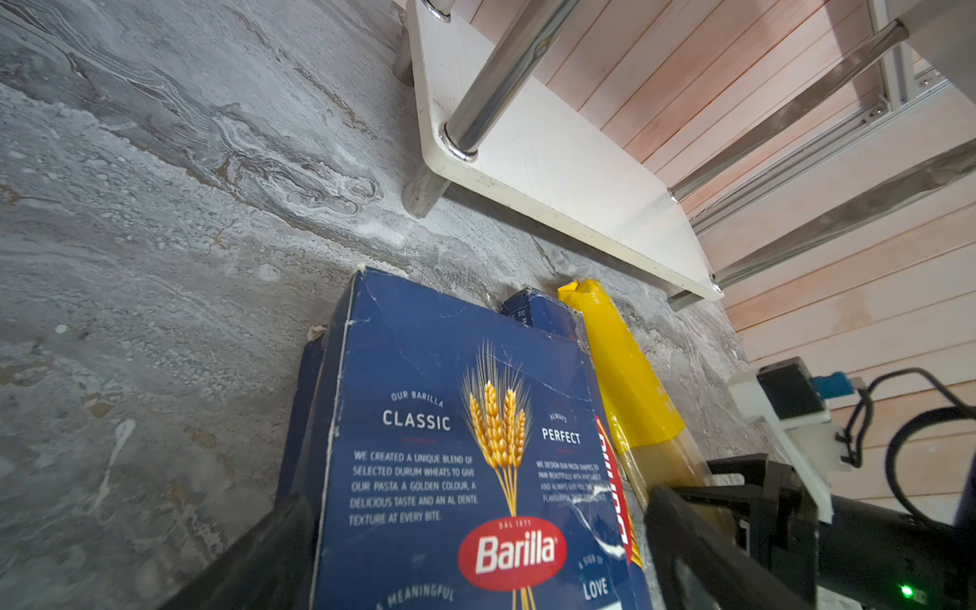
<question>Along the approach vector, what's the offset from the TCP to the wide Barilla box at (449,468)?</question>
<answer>2.7cm</answer>
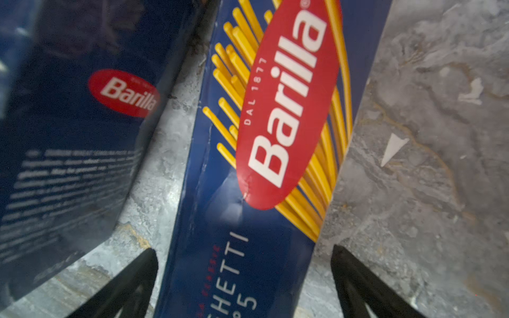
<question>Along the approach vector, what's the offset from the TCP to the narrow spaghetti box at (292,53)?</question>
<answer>1.4cm</answer>
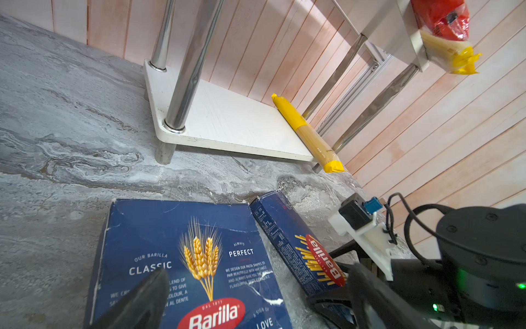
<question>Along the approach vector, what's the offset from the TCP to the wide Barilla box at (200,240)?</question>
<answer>6.3cm</answer>
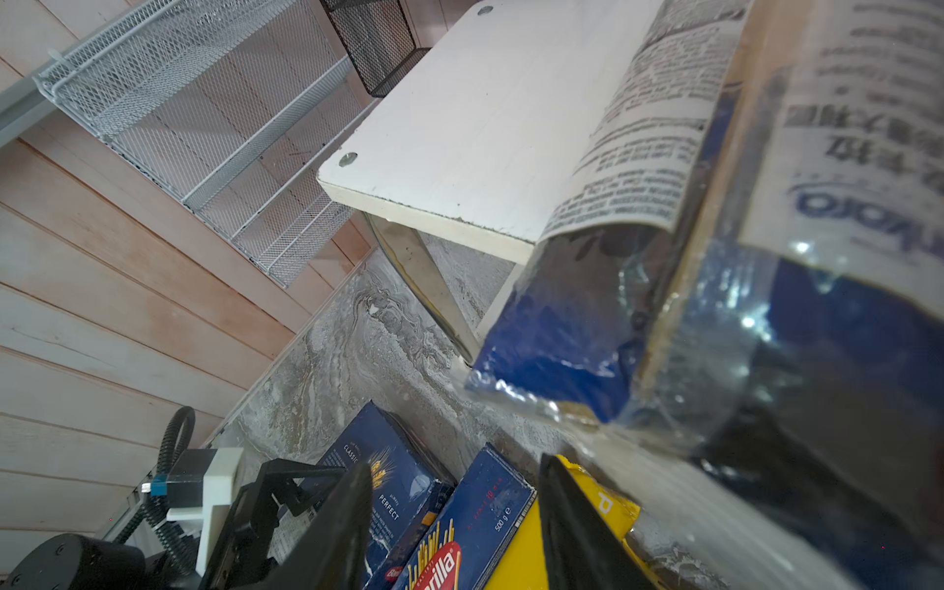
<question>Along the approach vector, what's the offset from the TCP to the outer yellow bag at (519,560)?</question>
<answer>11.7cm</answer>
